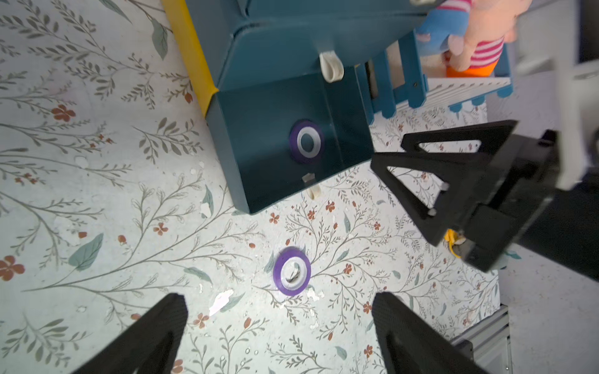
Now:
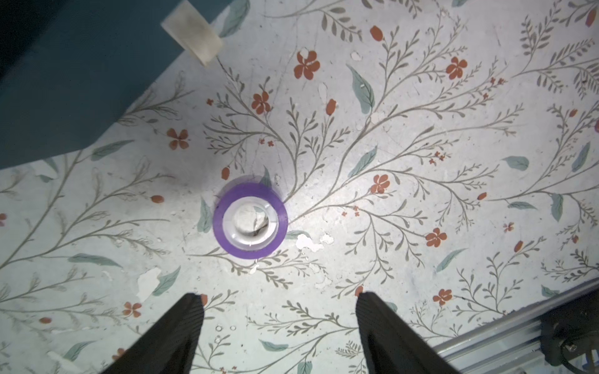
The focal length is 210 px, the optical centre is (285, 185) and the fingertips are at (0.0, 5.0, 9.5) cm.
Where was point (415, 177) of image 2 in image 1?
[361, 269]
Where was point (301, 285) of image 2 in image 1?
[303, 324]
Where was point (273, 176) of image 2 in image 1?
[307, 250]
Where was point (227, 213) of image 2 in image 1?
[285, 263]
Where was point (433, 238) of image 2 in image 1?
[366, 307]
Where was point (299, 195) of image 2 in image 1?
[315, 264]
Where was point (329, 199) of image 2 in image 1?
[327, 270]
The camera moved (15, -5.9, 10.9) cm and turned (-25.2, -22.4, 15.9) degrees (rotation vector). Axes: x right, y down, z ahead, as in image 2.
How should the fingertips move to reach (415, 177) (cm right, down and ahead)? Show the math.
Same point in image 1: (361, 269)
Lens distortion: small
Corrected for the turn = (361, 269) rotated by (25.2, 22.4, -15.9) degrees = (480, 140)
Shift in x = 480 - 415 = 65 px
Pixels from centre = 480 - 285 = 195 px
Depth = (focal length × move right - pixels from centre × move ahead) / shift = (210 × 15 - 195 × 10.9) / 65 = (3150 - 2125.5) / 65 = 1024.5 / 65 = 15.8 cm
Right of the camera = (x - centre x) × depth / focal length = (415 - 285) × 15.8 / 210 = 9.8 cm
Down from the camera = (y - centre y) × depth / focal length = (177 - 185) × 15.8 / 210 = -0.6 cm
From the fingertips = (right, down, depth) - fingertips = (9.8, -0.6, 15.8) - (0.0, 5.0, 9.5) = (9.8, -5.6, 6.3) cm
Is that point where the fingertips would close? no
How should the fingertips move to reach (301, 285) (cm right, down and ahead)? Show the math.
Same point in image 1: (303, 324)
Lens distortion: small
Corrected for the turn = (303, 324) rotated by (25.2, 22.4, -15.9) degrees = (408, 205)
Shift in x = 408 - 301 = 107 px
Pixels from centre = 408 - 285 = 123 px
Depth = (focal length × move right - pixels from centre × move ahead) / shift = (210 × 15 - 123 × 10.9) / 107 = (3150 - 1340.7) / 107 = 1809.3 / 107 = 16.9 cm
Right of the camera ≈ 1.4 cm
Down from the camera ≈ 7.6 cm
From the fingertips = (right, down, depth) - fingertips = (1.4, 7.6, 16.9) - (0.0, 5.0, 9.5) = (1.4, 2.6, 7.4) cm
Is that point where the fingertips would close? no
